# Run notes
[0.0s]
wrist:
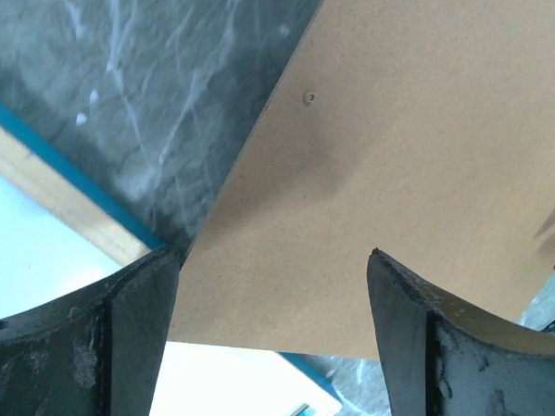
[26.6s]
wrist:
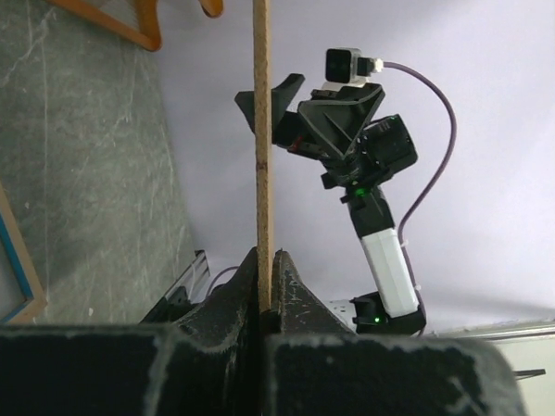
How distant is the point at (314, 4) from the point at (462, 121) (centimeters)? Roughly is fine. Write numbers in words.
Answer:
forty-two centimetres
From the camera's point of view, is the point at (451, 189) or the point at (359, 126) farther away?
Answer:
the point at (451, 189)
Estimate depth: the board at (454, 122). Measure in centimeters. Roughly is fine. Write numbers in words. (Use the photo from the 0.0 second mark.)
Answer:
twenty-one centimetres
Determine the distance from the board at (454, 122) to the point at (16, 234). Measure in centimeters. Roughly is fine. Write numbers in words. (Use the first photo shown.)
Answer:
twenty-two centimetres
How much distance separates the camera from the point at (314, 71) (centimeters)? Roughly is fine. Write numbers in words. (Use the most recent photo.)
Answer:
ninety centimetres
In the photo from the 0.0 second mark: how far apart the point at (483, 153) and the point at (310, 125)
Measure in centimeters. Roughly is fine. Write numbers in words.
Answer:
twelve centimetres
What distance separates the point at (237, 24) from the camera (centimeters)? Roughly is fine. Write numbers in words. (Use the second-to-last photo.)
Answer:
seventeen centimetres
